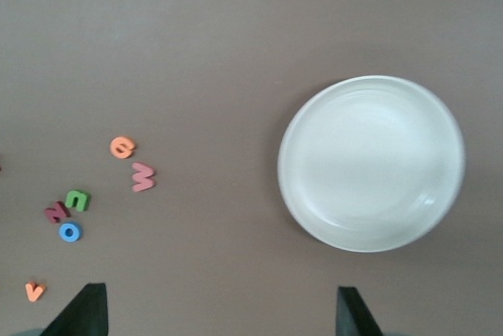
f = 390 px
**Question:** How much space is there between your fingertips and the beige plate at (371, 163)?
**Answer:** 323mm

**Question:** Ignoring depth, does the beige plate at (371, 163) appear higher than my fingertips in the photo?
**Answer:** yes

